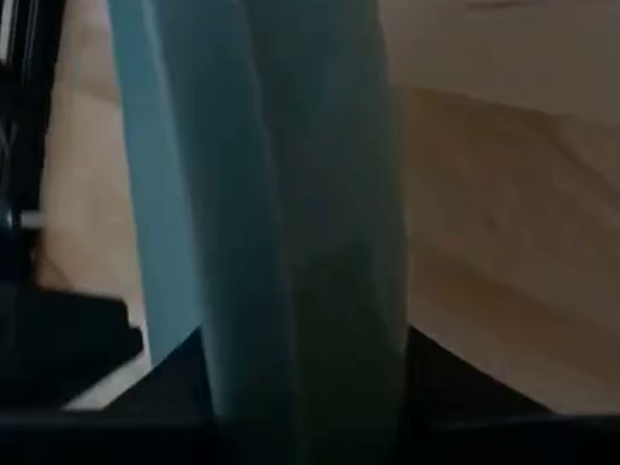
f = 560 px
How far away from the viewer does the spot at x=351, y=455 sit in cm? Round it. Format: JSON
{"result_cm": 6}
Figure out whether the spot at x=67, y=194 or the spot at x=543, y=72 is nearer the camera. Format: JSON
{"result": "spot at x=543, y=72"}
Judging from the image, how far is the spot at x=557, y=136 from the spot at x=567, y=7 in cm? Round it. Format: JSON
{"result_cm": 3}
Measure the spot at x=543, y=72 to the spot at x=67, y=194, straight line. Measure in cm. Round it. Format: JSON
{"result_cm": 34}
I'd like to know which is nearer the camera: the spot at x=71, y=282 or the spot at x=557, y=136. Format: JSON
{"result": "spot at x=557, y=136"}
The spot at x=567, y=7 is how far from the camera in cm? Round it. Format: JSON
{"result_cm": 14}
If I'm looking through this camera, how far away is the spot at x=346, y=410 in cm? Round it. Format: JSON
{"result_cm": 6}
